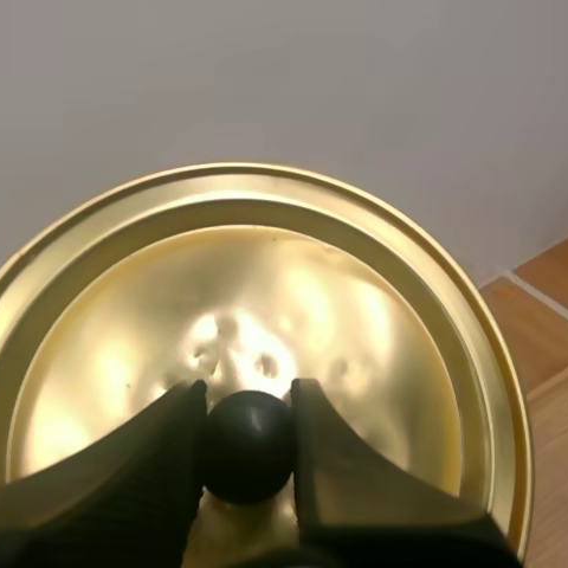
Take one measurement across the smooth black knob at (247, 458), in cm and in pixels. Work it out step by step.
Actual span ≈ 2.7 cm
Opposite edges: (247, 391), (247, 503)
Span in pixels = 503 - 391 = 112 px
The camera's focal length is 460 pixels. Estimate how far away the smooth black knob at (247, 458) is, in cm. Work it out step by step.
Distance from the camera = focal length * actual span / span in pixels = 460 * 2.7 / 112 = 11.1 cm
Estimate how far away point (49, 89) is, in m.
0.230
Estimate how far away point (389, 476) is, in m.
0.070
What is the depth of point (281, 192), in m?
0.153
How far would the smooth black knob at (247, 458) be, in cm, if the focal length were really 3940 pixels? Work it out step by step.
Distance from the camera = focal length * actual span / span in pixels = 3940 * 2.7 / 112 = 95.0 cm
